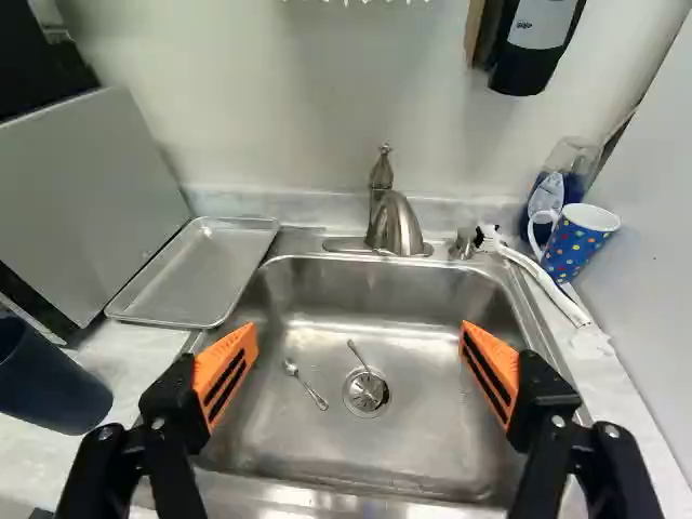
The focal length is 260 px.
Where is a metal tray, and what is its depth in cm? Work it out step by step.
Position in the image: (190, 287)
Edges: (153, 324), (259, 218)
Span in the image = sqrt((259 - 153)^2 + (324 - 218)^2) = 150 px
Actual span ≈ 31.1 cm
Distance from the camera = focal length * actual span / span in the image = 260 * 31.1 / 150 = 53.9 cm
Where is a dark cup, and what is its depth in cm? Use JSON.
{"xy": [66, 411], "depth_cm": 28.7}
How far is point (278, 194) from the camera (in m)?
0.60
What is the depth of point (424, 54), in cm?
41.8
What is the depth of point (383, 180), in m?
0.45
